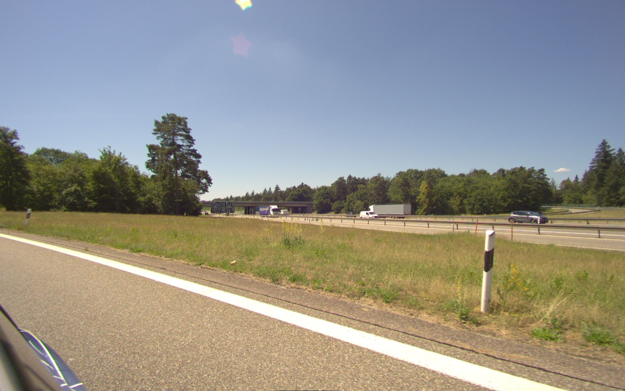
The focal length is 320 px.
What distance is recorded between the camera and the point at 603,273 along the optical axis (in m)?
6.64

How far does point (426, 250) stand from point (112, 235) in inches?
452

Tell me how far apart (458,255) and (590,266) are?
9.18 ft

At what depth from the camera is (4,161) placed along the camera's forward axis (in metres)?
40.7

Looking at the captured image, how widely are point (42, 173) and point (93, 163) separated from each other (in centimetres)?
791

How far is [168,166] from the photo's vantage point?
62.2 meters

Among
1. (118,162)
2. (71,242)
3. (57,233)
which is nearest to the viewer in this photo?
(71,242)

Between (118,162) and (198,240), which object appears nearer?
(198,240)

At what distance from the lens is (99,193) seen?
4882 cm

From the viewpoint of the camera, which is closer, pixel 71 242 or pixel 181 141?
pixel 71 242

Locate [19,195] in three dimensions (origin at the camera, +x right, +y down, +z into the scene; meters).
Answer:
(-37.12, 0.12, 41.79)

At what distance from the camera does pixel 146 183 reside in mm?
58490

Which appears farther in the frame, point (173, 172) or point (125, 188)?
point (173, 172)

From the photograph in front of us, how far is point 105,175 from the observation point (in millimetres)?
49092

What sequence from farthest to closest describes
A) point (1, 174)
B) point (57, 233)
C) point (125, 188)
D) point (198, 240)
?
point (125, 188) → point (1, 174) → point (57, 233) → point (198, 240)

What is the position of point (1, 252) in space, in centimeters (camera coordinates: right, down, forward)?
(-839, 155, 888)

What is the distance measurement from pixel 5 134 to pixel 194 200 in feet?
87.9

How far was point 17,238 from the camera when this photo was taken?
11.9 metres

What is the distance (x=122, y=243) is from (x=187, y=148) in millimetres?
49982

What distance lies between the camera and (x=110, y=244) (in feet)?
34.2

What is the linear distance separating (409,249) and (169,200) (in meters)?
53.4

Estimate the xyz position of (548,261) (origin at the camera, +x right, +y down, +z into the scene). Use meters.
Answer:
(6.42, 1.73, 8.65)

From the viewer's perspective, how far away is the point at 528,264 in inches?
288
